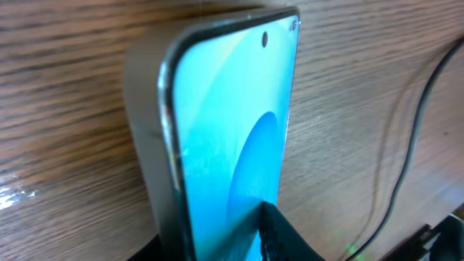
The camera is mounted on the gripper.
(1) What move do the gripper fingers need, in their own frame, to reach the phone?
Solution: 5 mm left; 61 mm up; 14 mm back
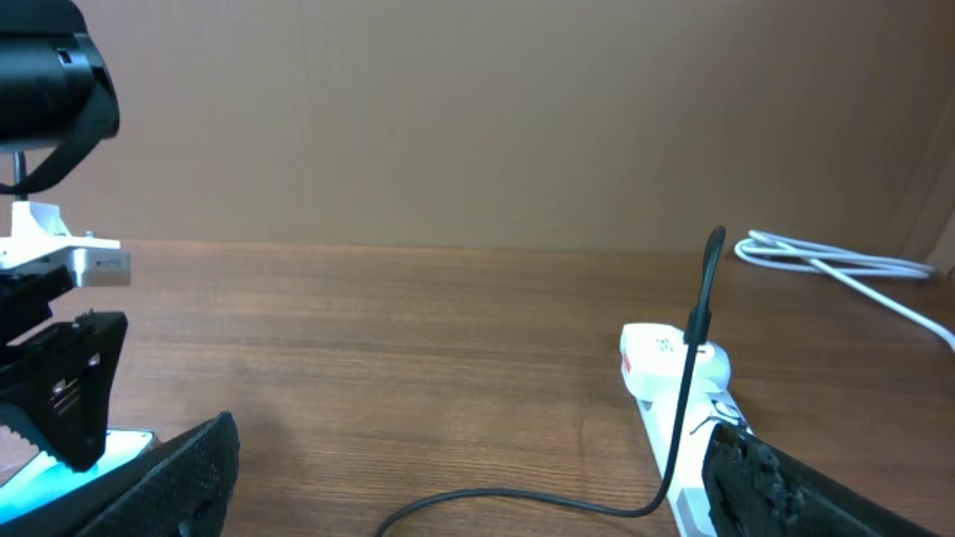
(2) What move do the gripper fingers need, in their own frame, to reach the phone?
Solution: 263 mm left; 169 mm down; 140 mm forward
